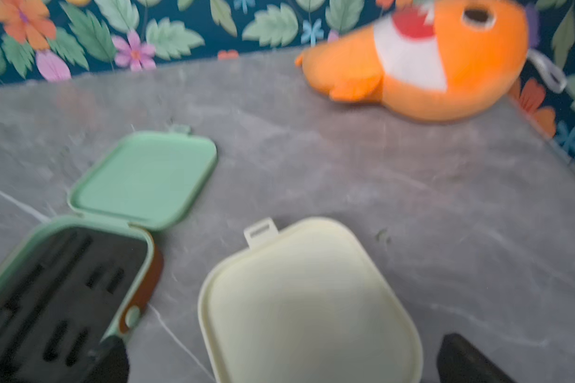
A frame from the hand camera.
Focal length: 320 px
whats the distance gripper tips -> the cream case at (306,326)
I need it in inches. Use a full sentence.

The separation between the fingertips and the cream case at (306,326) measures 3 inches.

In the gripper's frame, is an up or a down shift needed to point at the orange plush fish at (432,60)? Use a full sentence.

In gripper coordinates, the vertical direction toward the orange plush fish at (432,60) is up.

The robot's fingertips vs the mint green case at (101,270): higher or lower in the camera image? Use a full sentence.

In the camera image, the robot's fingertips appear lower than the mint green case at (101,270).

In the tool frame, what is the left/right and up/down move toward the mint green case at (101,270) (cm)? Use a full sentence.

To line the gripper up with the mint green case at (101,270) in its own frame, it should move 12 centimeters to the left and 7 centimeters down.

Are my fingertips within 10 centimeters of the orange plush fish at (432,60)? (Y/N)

N.

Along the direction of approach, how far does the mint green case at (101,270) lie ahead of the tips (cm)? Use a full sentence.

The mint green case at (101,270) lies ahead of the gripper tips, along the gripper axis, by 11 centimeters.

